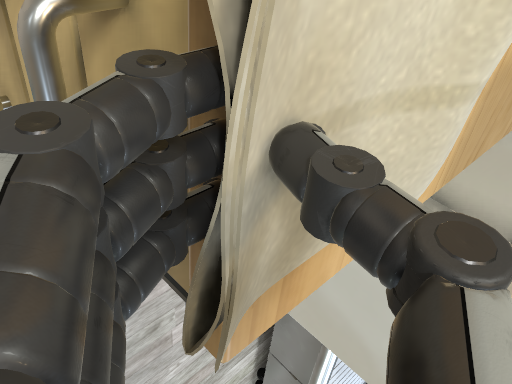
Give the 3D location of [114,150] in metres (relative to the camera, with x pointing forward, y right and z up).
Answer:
(0.083, -0.027, 0.008)

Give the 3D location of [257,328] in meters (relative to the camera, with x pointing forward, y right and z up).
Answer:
(0.227, 0.001, -0.071)

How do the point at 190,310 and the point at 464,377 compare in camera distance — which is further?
the point at 190,310

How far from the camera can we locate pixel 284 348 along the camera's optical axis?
2.75 m

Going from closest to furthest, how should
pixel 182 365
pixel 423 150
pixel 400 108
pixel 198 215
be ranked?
pixel 198 215 < pixel 400 108 < pixel 423 150 < pixel 182 365

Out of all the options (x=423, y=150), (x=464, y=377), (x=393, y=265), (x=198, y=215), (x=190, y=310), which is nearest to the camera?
(x=464, y=377)

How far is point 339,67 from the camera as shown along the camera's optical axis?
5.66 inches

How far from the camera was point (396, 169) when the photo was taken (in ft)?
0.71

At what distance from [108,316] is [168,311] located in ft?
6.81

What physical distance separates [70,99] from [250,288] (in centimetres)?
10.7

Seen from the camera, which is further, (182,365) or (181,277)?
(182,365)

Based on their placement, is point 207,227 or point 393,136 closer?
point 207,227

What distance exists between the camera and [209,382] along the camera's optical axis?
2843 mm

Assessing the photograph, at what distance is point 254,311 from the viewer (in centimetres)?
21.3

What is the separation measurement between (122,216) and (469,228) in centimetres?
7.6

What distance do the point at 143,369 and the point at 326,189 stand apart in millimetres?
2300

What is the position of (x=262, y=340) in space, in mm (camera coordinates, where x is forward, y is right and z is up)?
(3144, 47, -1064)

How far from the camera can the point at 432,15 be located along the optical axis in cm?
16.9

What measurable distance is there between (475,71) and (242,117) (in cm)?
14.4

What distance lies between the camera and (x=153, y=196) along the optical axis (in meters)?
0.11

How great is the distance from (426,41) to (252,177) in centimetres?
10.3

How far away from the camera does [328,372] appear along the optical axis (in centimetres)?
72.9

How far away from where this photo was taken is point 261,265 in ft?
0.56
